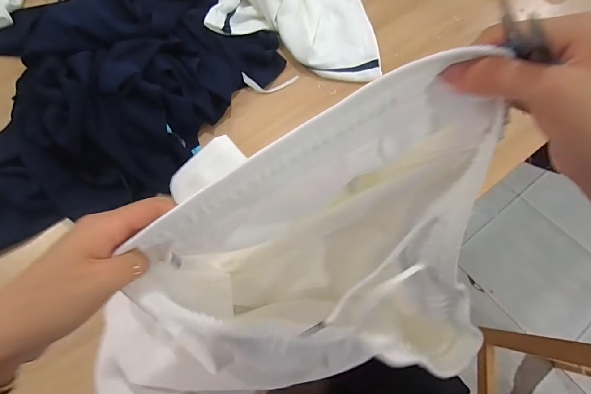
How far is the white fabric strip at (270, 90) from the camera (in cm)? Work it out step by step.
Edges: (241, 75), (299, 77)
Actual span ≈ 10.5 cm
Span in pixels = √((299 − 241)² + (77 − 75)²) = 58 px
Focal length ≈ 330 px
Distance = focal length × actual span / span in pixels = 330 × 10.5 / 58 = 59.7 cm
